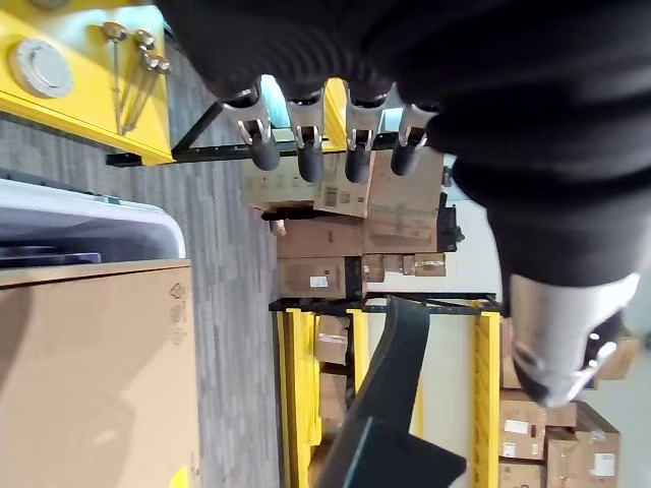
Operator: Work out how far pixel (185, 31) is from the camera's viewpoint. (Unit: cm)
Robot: 6.5 centimeters
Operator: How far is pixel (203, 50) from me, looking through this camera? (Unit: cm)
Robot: 7.0 centimeters
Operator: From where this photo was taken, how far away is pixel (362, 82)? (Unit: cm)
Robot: 11.2 centimeters
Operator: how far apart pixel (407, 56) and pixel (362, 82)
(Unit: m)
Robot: 0.067 meters
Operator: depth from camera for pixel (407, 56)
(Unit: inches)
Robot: 2.0 inches
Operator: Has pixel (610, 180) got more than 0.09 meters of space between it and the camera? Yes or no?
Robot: no
